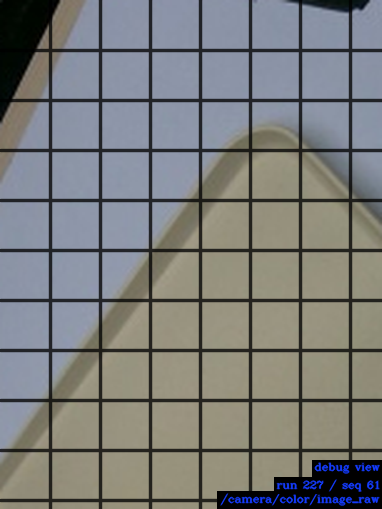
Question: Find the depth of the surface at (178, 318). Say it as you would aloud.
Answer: Thirty centimetres.

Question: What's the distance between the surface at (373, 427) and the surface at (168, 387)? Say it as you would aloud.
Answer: Twelve centimetres.

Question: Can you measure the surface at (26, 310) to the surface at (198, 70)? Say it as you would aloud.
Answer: Twenty-two centimetres.

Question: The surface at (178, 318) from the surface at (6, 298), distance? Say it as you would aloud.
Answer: Twenty-two centimetres.

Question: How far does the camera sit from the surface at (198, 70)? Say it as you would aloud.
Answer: Thirty-three centimetres.

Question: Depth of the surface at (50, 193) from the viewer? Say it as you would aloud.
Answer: Forty-three centimetres.

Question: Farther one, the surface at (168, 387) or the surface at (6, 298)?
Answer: The surface at (6, 298).

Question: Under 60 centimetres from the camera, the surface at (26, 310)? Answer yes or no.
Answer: Yes.

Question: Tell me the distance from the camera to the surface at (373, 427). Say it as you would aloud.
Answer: Twenty centimetres.

